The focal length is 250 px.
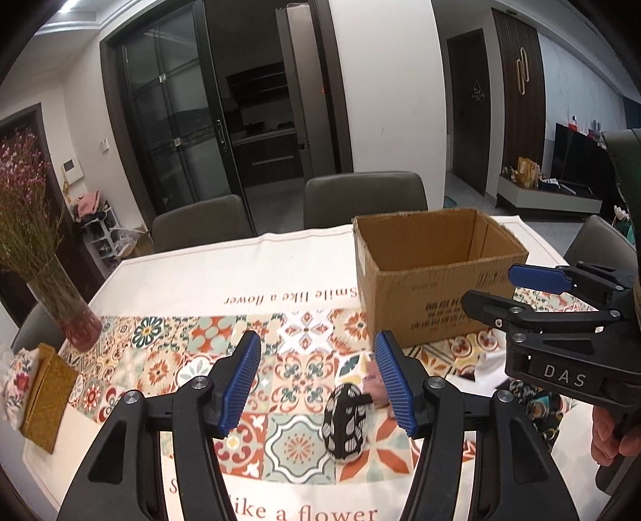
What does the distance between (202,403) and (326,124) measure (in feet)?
5.015

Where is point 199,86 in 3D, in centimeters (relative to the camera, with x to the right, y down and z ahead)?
(-72.8, -114.1, 106.0)

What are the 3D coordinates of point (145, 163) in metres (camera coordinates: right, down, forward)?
(-1.255, -0.794, 1.337)

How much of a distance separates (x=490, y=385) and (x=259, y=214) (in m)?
2.616

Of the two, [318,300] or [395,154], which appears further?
[395,154]

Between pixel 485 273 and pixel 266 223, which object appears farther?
pixel 266 223

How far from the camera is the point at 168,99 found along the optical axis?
1.084 metres

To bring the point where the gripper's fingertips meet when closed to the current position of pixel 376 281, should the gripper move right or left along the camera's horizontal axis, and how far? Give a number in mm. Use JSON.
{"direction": "right", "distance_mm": 64}

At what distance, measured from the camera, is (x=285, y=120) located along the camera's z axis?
2982mm

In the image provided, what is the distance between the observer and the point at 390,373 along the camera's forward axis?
89 mm

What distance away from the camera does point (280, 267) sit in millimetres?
555

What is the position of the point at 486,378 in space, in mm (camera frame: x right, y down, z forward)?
(234, 147, 259)

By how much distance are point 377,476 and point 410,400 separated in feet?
0.795

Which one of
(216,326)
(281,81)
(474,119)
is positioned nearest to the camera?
(216,326)

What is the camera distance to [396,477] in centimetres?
20.1

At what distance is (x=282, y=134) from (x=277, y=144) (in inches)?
7.68

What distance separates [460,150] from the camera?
2676mm

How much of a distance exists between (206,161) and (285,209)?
1.262m

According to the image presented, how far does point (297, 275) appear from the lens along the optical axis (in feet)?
1.714

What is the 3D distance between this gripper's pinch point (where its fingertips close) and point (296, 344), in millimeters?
267

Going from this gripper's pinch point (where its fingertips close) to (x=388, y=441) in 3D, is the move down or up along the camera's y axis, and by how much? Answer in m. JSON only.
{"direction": "down", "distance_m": 0.171}

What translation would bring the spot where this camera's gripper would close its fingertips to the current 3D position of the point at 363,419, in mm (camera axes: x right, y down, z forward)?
(55, 142, 126)

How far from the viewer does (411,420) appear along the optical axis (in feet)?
0.206

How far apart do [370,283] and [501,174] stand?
2.636m

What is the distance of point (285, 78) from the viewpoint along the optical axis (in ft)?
8.198

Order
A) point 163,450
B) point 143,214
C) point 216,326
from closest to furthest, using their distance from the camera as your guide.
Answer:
point 163,450, point 216,326, point 143,214

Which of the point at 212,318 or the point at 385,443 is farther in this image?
the point at 212,318
